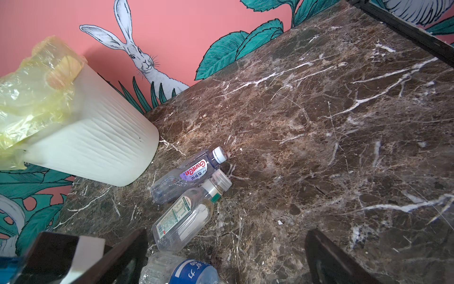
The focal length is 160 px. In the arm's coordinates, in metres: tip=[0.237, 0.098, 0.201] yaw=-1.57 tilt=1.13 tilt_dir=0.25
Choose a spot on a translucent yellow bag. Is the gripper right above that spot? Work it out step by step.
Translucent yellow bag: pixel (37, 90)
Spot straight below the gripper: (284, 253)
Offset right in the picture ~ -0.310 m
Offset up in the picture ~ 0.219 m
Picture right, in the arm's axes = (cos(yaw), sin(yaw)) = (cos(-1.57), sin(-1.57)) = (0.001, -1.000)
Picture up, in the arm's axes = (-sin(yaw), cos(yaw)) = (1.000, 0.001)
Move = offset right * picture right + offset up * picture up = -0.310 * (0.001, -1.000) + 0.219 * (1.000, 0.001) = (0.219, 0.310) m
New position = tip + move = (0.237, 0.098) + (0.219, 0.310) = (0.456, 0.408) m
Distance to move = sqrt(0.219**2 + 0.310**2) = 0.380 m
Lined up (within 0.02 m)? 0.380 >= 0.02, so no
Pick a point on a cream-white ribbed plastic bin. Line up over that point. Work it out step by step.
Cream-white ribbed plastic bin: pixel (103, 148)
Spot straight below the gripper: (284, 253)
Offset right in the picture ~ -0.349 m
Offset up in the picture ~ 0.203 m
Picture right, in the arm's axes = (cos(yaw), sin(yaw)) = (cos(-1.57), sin(-1.57)) = (0.001, -1.000)
Picture up, in the arm's axes = (-sin(yaw), cos(yaw)) = (1.000, 0.001)
Move = offset right * picture right + offset up * picture up = -0.349 * (0.001, -1.000) + 0.203 * (1.000, 0.001) = (0.203, 0.349) m
New position = tip + move = (0.237, 0.098) + (0.203, 0.349) = (0.440, 0.447) m
Distance to move = sqrt(0.203**2 + 0.349**2) = 0.404 m
Already lined up (within 0.02 m)? 0.404 >= 0.02, so no
